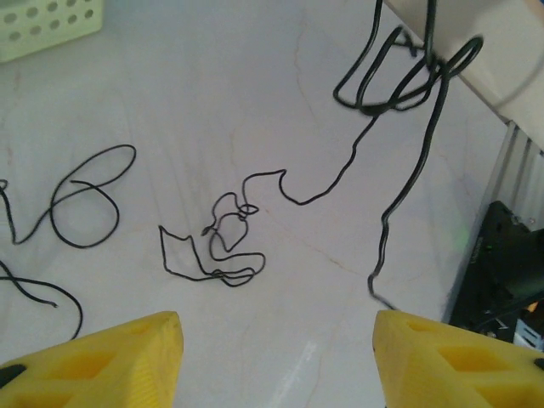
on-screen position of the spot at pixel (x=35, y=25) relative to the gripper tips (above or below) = above
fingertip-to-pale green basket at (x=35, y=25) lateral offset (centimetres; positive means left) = 17
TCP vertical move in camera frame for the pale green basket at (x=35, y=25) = up
